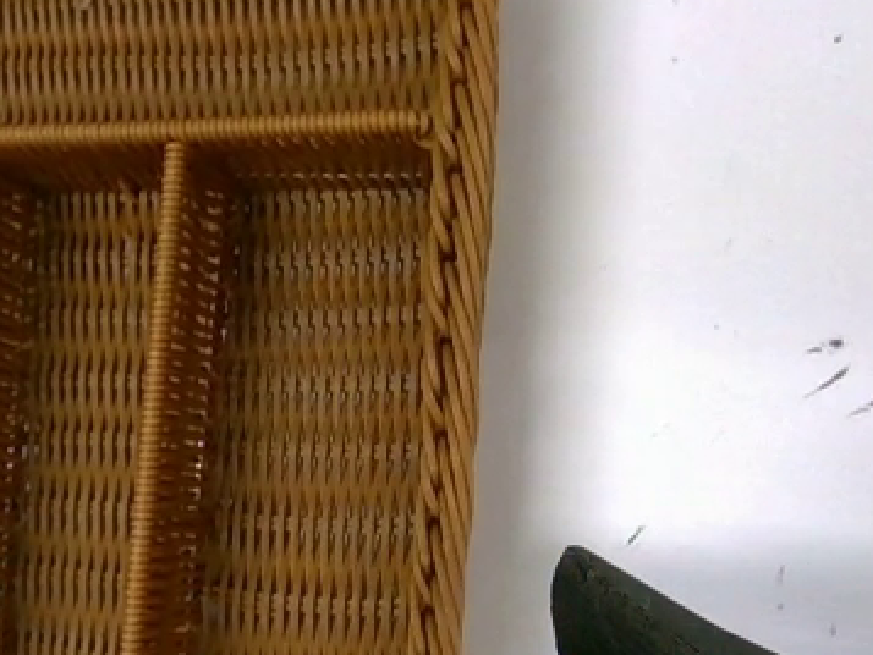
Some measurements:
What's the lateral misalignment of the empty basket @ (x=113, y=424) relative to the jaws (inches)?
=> left by 2.8
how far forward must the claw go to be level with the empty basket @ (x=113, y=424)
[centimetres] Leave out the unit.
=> 16.5
